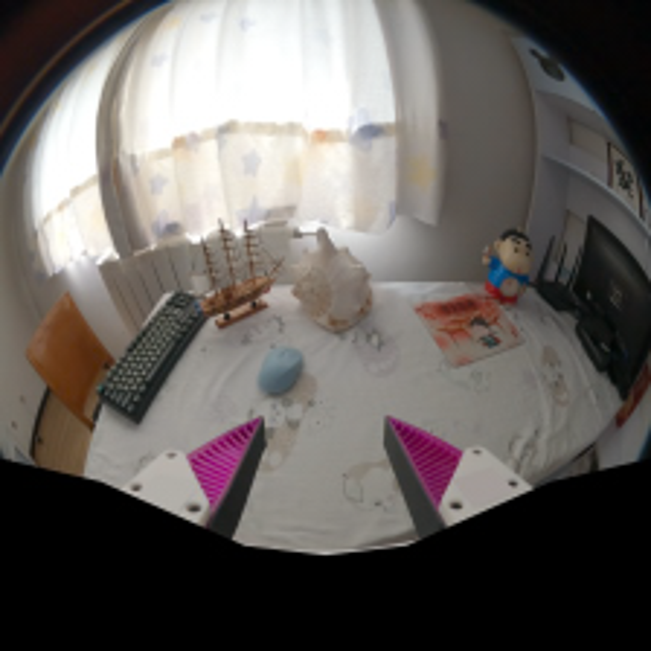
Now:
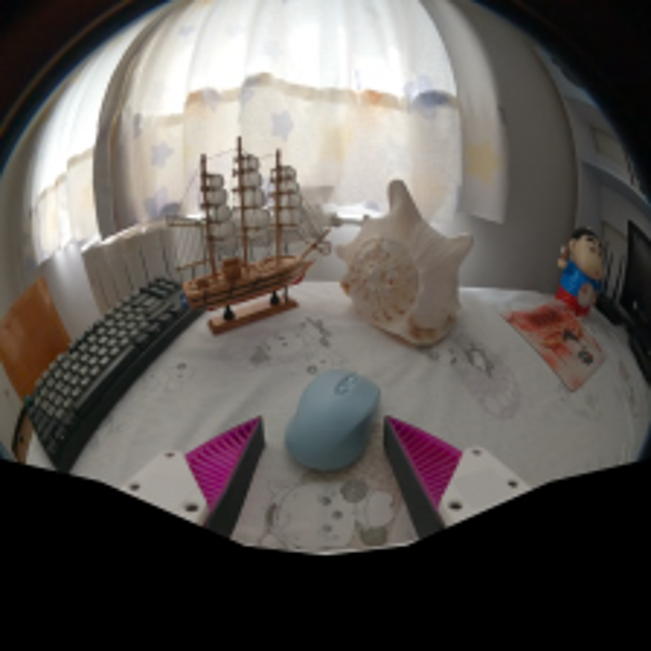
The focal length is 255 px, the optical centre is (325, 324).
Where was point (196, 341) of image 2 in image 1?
[209, 333]
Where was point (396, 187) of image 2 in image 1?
[320, 233]
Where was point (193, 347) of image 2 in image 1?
[208, 337]
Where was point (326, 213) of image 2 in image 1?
[291, 228]
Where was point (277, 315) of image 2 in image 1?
[255, 314]
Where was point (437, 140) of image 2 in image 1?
[371, 169]
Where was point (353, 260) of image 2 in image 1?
[297, 278]
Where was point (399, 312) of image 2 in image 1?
[323, 311]
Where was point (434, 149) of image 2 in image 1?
[368, 177]
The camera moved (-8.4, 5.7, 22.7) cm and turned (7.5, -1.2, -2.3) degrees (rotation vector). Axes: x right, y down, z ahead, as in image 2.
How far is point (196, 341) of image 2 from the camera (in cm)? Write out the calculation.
Match in image 1: (209, 333)
Lens distortion: too large to triangulate
Estimated depth ≈ 29.5 cm
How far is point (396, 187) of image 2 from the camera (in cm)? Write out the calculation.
Match in image 1: (320, 233)
Lens distortion: too large to triangulate
Estimated depth ≈ 28.0 cm
